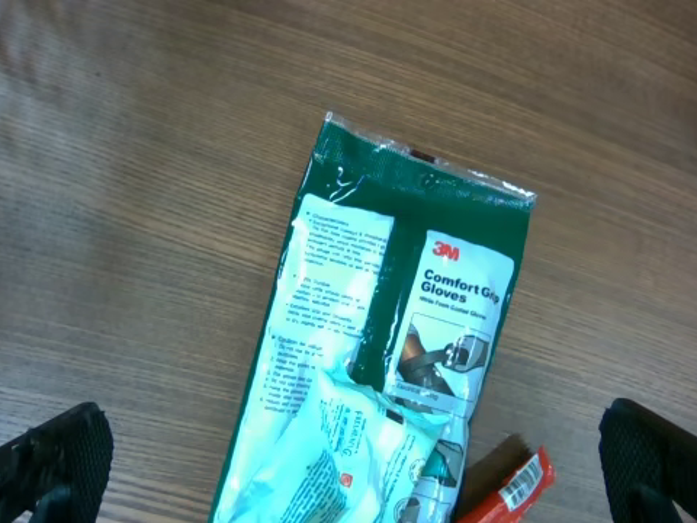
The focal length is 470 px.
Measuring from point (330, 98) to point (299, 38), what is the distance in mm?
38

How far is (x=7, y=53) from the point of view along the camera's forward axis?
243 millimetres

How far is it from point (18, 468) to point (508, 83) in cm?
30.0

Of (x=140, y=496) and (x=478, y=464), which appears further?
(x=478, y=464)

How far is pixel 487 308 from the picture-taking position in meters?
0.263

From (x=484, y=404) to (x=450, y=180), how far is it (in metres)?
0.132

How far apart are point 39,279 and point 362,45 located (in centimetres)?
21.5

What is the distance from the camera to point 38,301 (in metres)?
0.237

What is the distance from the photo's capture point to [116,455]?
0.780 feet

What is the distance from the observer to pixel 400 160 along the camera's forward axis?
26.5cm

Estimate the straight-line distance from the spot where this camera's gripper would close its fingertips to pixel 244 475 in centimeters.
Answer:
16.2

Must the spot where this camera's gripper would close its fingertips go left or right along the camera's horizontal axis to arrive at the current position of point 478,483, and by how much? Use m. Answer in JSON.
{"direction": "right", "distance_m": 0.074}

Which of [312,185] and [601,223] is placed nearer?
[312,185]

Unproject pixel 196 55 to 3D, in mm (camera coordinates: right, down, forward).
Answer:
(-83, -112, 258)

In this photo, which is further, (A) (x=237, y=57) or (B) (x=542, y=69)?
(B) (x=542, y=69)

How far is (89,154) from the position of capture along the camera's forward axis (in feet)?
0.805

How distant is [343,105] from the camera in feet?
0.886

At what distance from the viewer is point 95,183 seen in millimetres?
245

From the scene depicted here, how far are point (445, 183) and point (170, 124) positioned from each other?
154 millimetres

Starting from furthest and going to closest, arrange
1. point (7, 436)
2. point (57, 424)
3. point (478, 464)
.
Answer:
point (478, 464) > point (7, 436) > point (57, 424)

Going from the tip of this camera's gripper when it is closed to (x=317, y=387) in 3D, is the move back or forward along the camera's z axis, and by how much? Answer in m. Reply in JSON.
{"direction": "forward", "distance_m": 0.135}

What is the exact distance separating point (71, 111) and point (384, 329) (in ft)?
0.652

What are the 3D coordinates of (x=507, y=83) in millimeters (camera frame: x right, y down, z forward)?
(99, -110, 289)

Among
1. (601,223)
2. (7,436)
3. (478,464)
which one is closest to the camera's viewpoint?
(7,436)

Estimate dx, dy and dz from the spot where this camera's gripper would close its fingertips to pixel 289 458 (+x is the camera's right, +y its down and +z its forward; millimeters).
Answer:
(-29, 60, 130)

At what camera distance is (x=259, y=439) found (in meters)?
0.237

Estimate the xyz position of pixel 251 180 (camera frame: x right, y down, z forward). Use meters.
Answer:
(-0.052, -0.044, 0.258)
